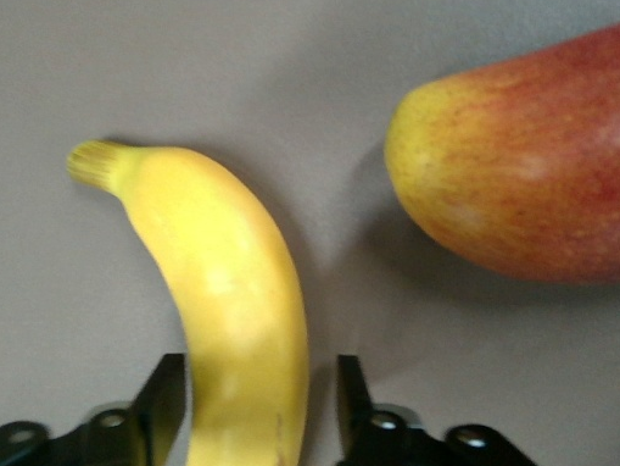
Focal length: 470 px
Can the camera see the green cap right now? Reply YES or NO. NO
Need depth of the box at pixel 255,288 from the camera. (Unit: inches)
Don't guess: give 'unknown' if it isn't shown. unknown
Please estimate how far pixel 464,261 lies from pixel 512,137. (Unit: inches) about 2.4 in
The banana at pixel 224,286: more than 4 in from the lens or not? Reply YES or NO. Don't guess: give 'unknown' if it isn't shown. YES
